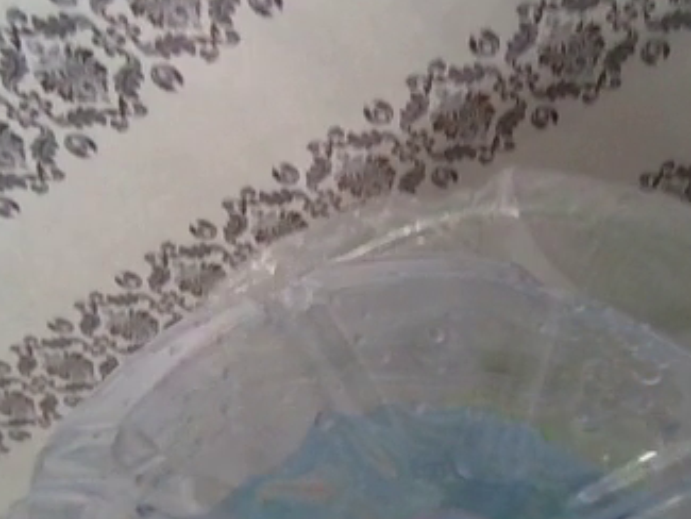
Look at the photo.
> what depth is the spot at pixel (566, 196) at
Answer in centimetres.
23.4 cm
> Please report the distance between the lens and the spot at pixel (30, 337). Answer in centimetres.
51.1 cm
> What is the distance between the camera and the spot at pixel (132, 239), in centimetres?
45.5 cm
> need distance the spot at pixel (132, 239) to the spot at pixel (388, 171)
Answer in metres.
0.141 m
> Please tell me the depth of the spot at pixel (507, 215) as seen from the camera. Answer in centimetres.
24.3 cm
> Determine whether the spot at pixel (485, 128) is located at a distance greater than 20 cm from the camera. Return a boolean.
true
